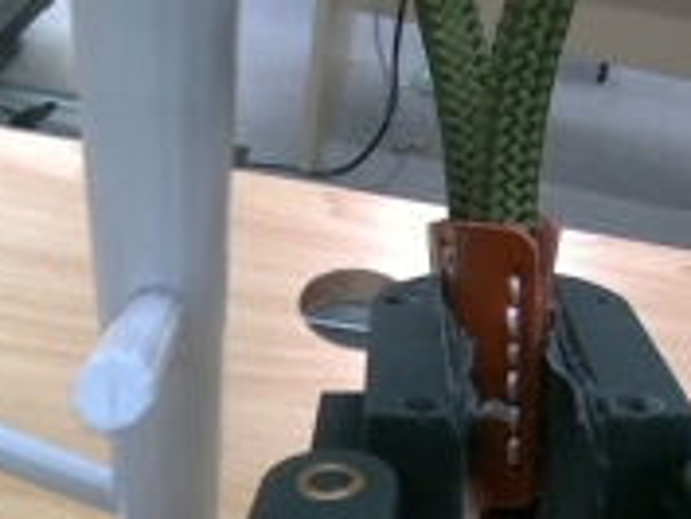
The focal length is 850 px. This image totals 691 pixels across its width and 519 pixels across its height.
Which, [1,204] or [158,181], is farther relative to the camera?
[1,204]

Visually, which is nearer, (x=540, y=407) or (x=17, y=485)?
(x=540, y=407)

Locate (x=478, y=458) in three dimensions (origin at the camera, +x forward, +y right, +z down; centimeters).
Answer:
(9.0, 1.4, 2.1)

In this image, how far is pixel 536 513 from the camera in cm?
9.0

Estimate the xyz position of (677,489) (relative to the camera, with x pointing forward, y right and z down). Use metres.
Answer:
(0.071, 0.029, 0.020)

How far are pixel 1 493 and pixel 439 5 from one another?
0.22 metres

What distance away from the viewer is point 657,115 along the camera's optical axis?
2138mm

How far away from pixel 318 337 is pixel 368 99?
1.64 meters

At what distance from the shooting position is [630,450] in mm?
73

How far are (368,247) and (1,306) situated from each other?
0.487 ft

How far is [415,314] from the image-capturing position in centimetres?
9.2

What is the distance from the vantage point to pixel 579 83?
2225 millimetres

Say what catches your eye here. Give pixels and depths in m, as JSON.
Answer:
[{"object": "stand", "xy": [154, 130], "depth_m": 0.108}]

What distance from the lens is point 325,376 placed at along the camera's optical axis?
31.1 cm

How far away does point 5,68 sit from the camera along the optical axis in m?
1.83

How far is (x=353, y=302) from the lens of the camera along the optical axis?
34.7 cm

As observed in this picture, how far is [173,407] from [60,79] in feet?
5.94

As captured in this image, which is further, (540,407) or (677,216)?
(677,216)
